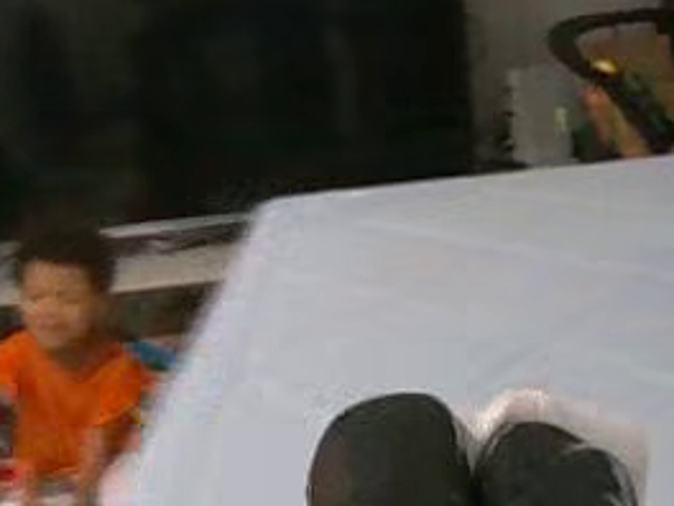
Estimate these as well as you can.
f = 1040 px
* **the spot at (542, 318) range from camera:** 0.515 m
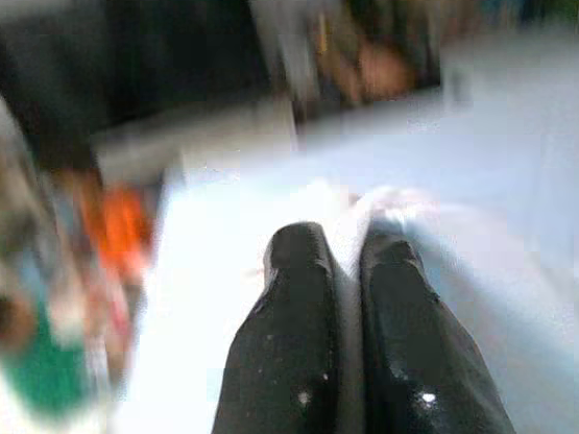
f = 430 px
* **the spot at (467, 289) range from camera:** 0.094 m
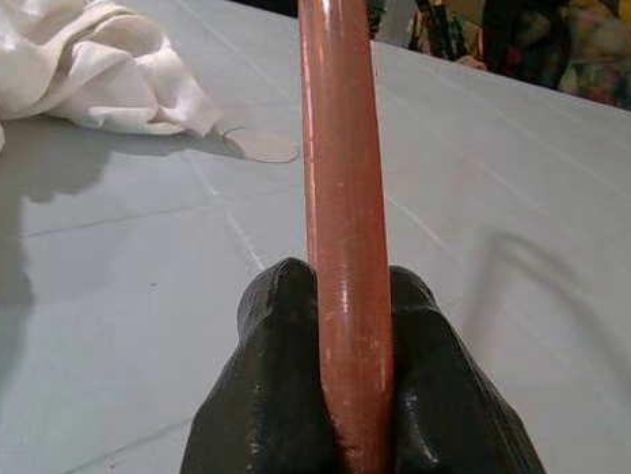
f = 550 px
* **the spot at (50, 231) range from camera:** 0.226 m
